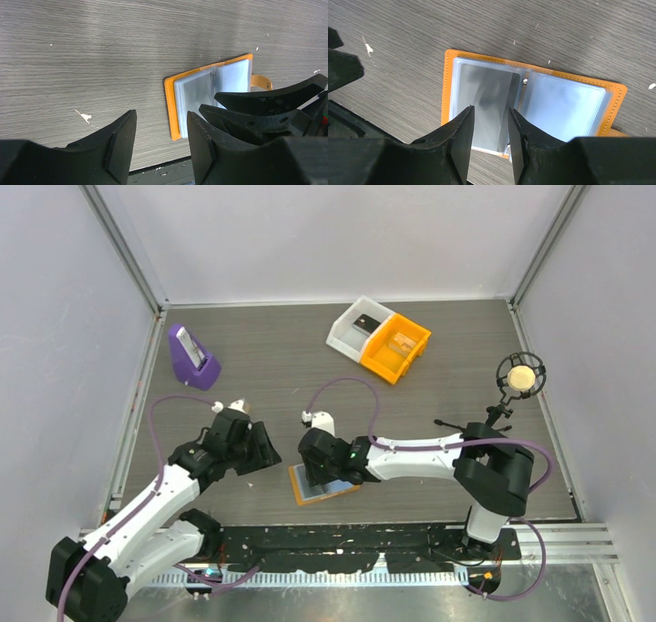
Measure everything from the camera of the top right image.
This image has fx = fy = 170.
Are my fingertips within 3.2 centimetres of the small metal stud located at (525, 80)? Nope
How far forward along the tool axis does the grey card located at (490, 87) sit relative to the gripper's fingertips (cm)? 2.1 centimetres
